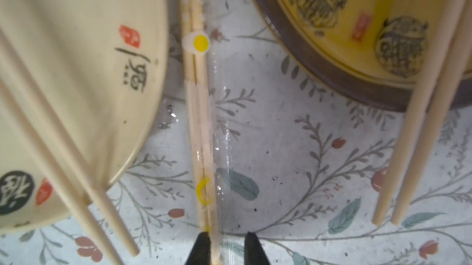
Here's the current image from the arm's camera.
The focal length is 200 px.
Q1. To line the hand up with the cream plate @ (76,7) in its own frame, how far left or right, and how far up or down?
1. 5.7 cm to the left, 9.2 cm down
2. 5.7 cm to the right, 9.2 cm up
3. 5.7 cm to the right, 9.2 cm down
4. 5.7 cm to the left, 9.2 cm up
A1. 4

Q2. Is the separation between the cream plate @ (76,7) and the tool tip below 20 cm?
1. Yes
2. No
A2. 1

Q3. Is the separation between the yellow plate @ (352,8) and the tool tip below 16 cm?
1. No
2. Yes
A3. 2

